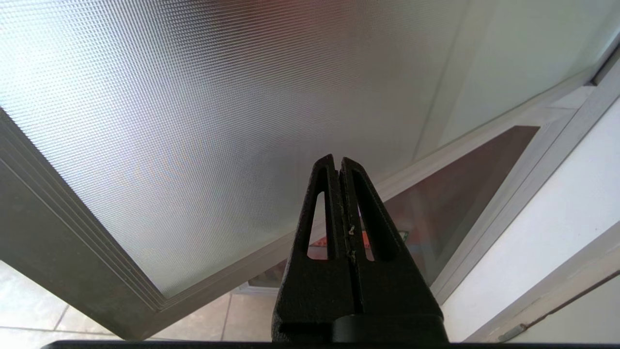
Compute the depth of the point at (516,142) in camera coordinates. Write numbers in words. Answer: twenty-one inches
Check if the point at (229,311) is closer to camera than the point at (568,130). (yes/no) Answer: no
The point at (601,109) or the point at (565,289): which one is farther away from the camera? Answer: the point at (565,289)
